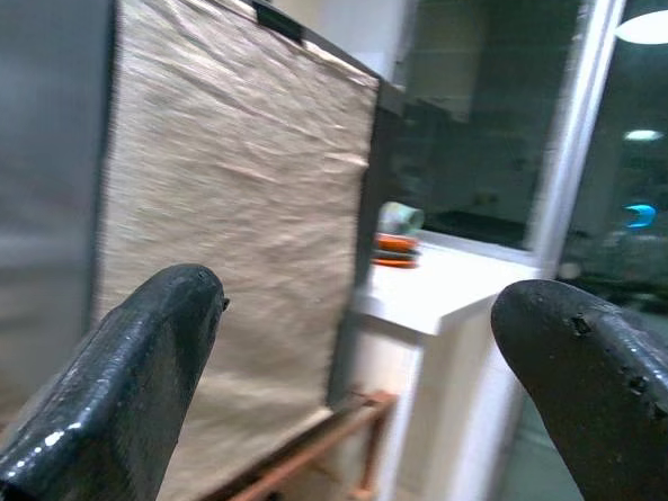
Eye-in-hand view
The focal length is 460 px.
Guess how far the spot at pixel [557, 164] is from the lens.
104.6 centimeters
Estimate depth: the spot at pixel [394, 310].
73.4 centimeters
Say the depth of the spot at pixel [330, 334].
55.5 centimeters
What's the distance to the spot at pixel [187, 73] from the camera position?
32.5 centimeters
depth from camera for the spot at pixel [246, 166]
38.3 centimeters
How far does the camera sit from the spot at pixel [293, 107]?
41.8 centimeters
